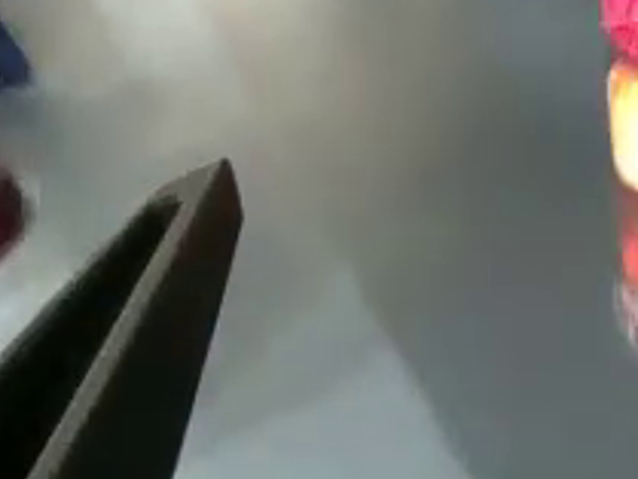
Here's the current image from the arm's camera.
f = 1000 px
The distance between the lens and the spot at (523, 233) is 35.5 cm.
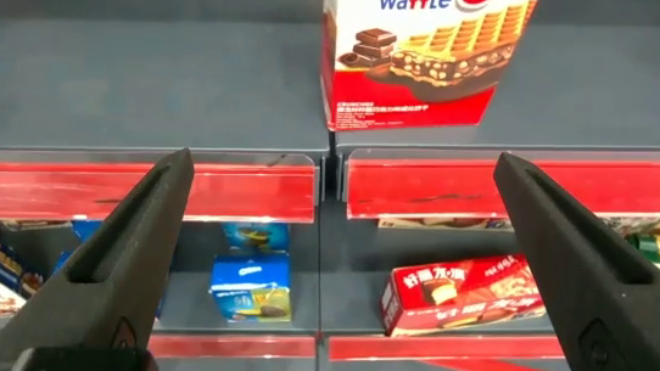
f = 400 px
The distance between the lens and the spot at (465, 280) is 51.6 cm.
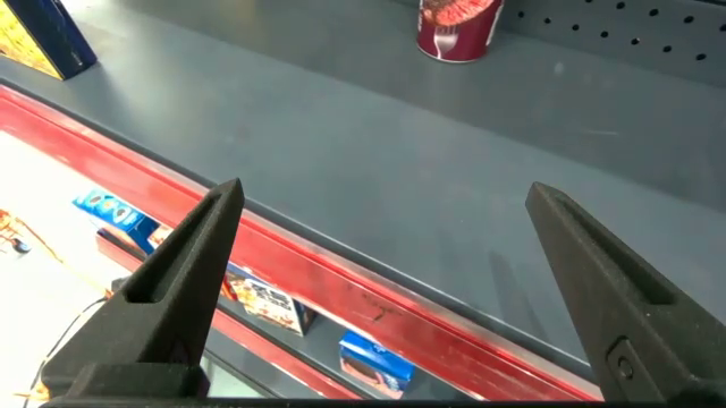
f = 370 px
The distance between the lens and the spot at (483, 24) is 34.3 cm.
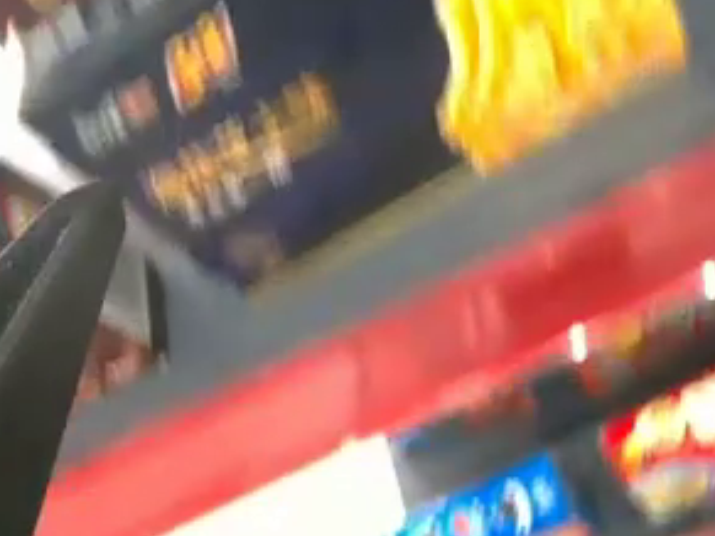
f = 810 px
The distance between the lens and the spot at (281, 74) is 19.9 cm.
